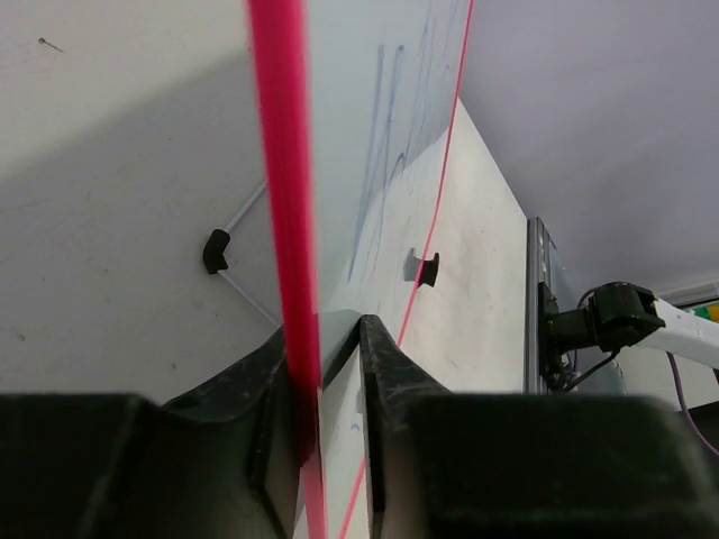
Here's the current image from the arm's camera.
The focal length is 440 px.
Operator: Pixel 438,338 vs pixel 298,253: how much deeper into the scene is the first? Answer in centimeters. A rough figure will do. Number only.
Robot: 35
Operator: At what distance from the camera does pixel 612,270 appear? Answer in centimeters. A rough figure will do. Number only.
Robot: 93
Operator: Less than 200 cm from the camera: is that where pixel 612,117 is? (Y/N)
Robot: Y
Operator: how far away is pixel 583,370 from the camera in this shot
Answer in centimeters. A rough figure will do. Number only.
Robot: 76
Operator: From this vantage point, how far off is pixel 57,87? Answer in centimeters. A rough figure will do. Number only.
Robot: 21
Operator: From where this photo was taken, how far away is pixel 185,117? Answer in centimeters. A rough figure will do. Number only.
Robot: 26
